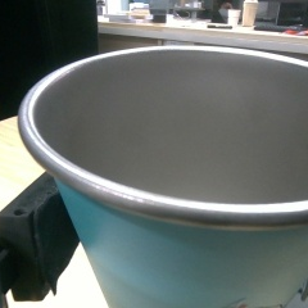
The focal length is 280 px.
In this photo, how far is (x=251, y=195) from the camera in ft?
0.366

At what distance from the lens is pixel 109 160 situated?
0.325 feet

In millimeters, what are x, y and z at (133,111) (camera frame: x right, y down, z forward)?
(-7, -15, 101)

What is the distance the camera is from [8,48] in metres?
1.057

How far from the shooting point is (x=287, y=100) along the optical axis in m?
0.089

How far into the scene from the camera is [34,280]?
0.229 feet

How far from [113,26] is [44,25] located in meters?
0.676

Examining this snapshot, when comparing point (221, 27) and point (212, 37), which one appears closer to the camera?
point (212, 37)

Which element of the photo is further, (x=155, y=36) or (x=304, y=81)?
(x=155, y=36)

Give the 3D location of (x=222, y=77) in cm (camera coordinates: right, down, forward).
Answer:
(2.5, -2.8, 9.9)

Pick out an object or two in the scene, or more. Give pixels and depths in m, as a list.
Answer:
- cup (218, 148): 0.114 m

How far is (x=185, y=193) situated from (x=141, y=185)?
0.89 inches

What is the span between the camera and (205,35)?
1.433 m

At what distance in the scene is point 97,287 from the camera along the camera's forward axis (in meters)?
0.255

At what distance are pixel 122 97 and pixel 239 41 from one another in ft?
4.720

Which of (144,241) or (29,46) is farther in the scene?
(29,46)

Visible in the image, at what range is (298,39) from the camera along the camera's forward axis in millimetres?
1234

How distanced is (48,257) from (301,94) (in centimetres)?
8.6
